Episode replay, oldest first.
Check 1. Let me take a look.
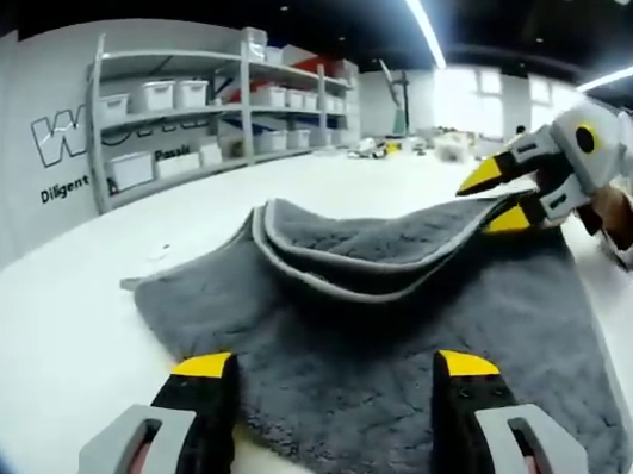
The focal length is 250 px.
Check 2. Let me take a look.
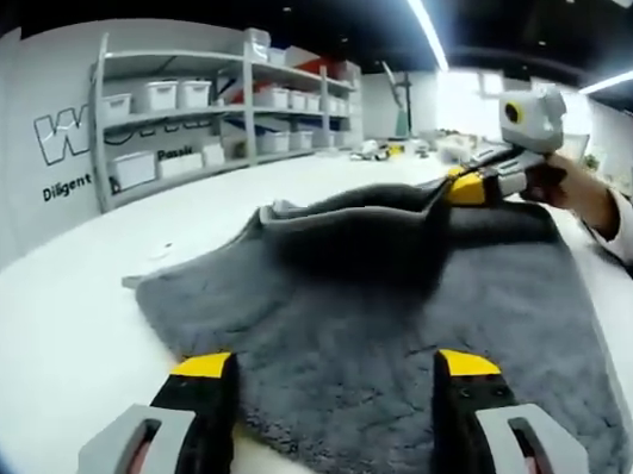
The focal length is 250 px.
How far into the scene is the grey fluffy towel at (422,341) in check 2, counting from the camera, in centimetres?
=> 13.1 cm
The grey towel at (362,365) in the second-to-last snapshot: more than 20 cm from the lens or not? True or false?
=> False
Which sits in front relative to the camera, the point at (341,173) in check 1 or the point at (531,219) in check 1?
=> The point at (531,219) in check 1
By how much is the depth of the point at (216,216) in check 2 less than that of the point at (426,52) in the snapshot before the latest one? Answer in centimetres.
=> 339.7 cm
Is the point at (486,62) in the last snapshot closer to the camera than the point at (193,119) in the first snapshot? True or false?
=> False
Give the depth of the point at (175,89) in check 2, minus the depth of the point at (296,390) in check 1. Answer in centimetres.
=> 143.0 cm
